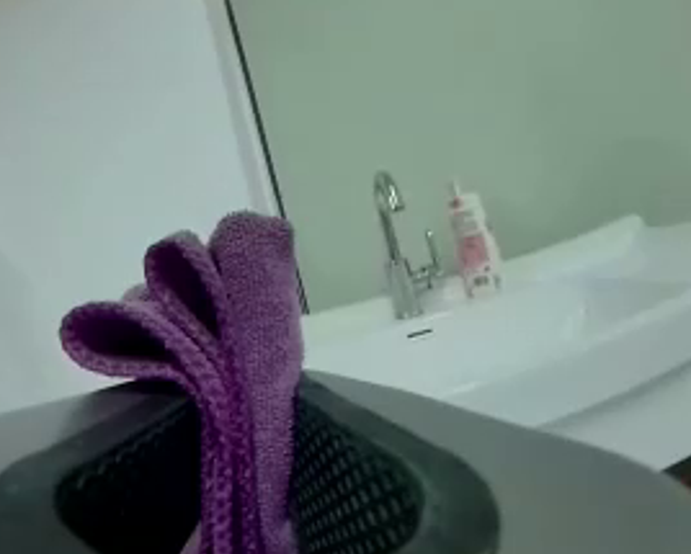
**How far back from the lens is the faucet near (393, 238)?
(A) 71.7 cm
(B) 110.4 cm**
(A) 71.7 cm

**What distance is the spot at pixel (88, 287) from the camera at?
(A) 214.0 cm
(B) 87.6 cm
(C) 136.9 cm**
(B) 87.6 cm

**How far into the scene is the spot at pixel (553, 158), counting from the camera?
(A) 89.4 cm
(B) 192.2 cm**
(A) 89.4 cm

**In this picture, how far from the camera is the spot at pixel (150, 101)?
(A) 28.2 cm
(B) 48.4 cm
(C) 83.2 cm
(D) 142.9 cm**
(C) 83.2 cm

